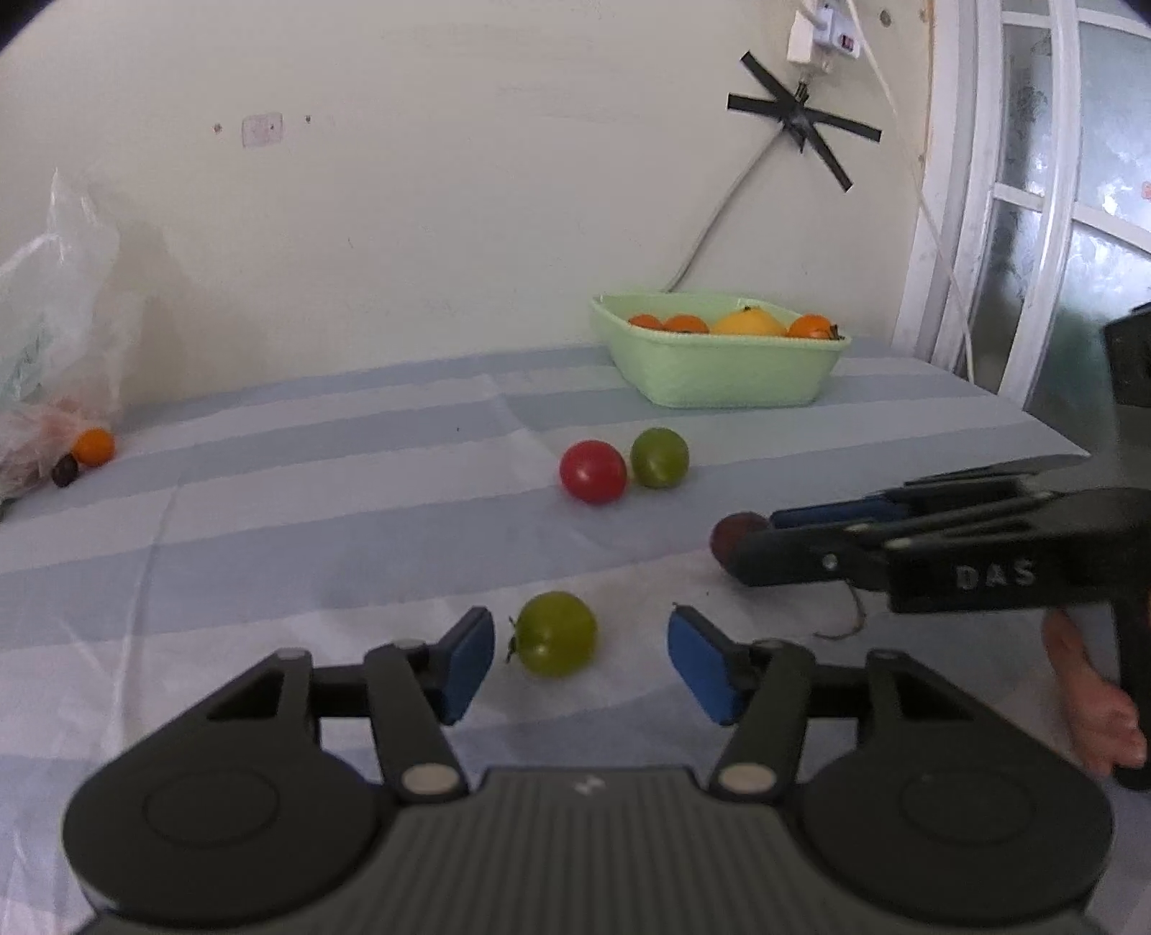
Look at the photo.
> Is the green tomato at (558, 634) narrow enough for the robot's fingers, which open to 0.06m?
Yes
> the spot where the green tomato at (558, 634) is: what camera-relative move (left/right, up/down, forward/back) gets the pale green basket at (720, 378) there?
0.093m left, 0.116m down, 0.178m back
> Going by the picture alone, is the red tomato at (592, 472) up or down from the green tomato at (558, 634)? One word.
Up
